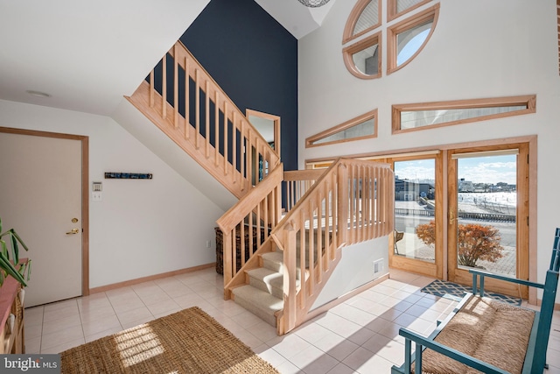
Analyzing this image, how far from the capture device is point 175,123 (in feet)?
10.9

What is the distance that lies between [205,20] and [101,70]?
10.4 ft

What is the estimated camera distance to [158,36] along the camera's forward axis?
194 cm

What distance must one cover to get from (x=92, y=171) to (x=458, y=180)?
530 centimetres

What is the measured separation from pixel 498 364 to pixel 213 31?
18.9 feet

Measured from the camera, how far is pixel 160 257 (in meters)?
4.34

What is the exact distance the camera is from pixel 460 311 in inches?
79.5

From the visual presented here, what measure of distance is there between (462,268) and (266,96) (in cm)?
469

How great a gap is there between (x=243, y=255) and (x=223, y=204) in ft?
4.34

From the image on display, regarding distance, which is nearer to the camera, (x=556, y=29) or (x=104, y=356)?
(x=104, y=356)

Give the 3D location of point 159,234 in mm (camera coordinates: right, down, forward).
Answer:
(-1951, 766, 4316)

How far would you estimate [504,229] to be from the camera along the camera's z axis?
11.8 feet

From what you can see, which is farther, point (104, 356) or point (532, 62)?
point (532, 62)

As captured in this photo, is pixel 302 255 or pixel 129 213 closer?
pixel 302 255

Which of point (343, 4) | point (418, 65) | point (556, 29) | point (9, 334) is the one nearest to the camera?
point (9, 334)

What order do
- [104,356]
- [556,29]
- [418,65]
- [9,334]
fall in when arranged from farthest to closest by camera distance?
[418,65] → [556,29] → [104,356] → [9,334]

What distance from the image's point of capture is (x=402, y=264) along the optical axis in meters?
4.60

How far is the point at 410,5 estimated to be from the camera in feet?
14.3

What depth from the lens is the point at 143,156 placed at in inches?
163

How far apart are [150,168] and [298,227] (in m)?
2.75

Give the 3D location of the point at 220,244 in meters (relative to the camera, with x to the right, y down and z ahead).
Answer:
(-0.98, 0.96, 4.41)

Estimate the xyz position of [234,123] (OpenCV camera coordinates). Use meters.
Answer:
(-0.65, -0.91, 3.78)

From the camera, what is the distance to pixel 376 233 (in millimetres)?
3771
